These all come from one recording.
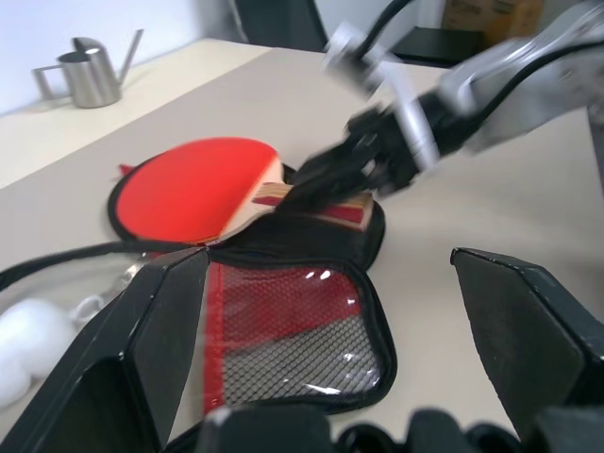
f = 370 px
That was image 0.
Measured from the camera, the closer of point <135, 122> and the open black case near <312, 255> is the open black case near <312, 255>.
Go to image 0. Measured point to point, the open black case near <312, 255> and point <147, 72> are 60.5cm apart.
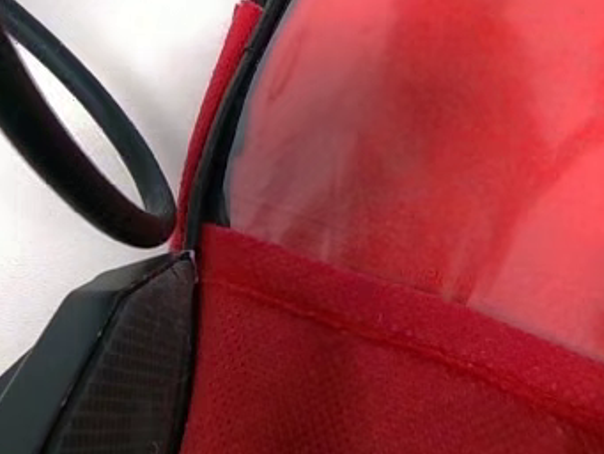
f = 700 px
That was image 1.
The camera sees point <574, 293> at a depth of 9.7cm.
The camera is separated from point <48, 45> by 16.2cm.
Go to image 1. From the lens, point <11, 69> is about 7.3cm away.
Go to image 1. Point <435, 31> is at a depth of 11.4cm.
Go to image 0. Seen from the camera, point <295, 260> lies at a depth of 28.9cm.
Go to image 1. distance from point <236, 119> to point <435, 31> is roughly 3.6cm
